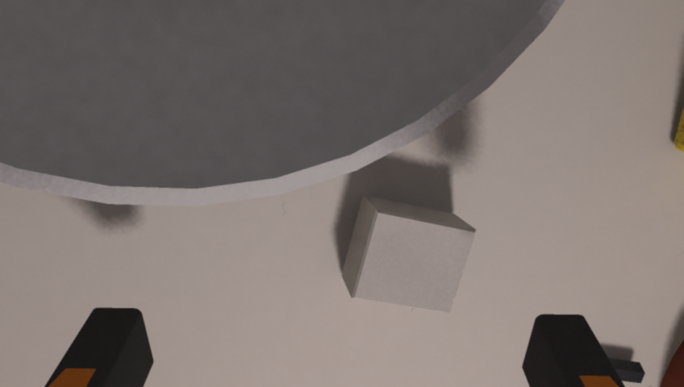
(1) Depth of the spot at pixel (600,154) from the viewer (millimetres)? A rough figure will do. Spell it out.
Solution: one hundred fifty-four millimetres
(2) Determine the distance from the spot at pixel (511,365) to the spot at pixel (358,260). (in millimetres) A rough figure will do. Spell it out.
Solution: seventy-four millimetres
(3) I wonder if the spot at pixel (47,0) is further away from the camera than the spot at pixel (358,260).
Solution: nope
